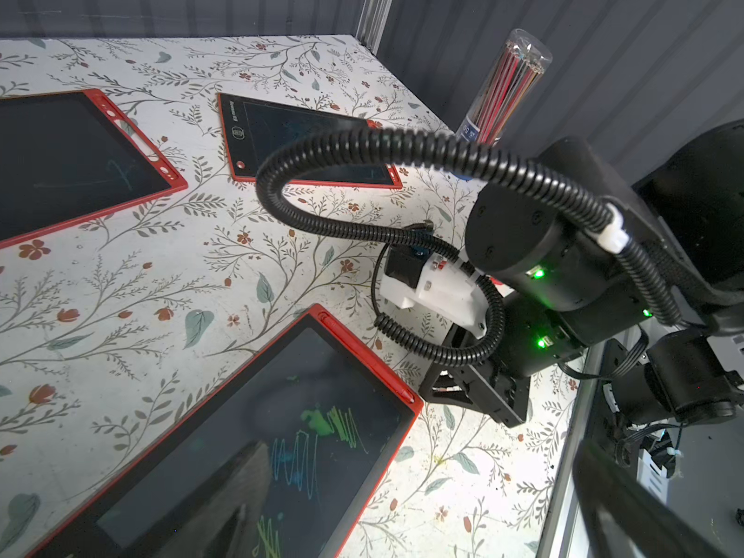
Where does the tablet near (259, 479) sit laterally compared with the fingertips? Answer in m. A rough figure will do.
0.05 m left.
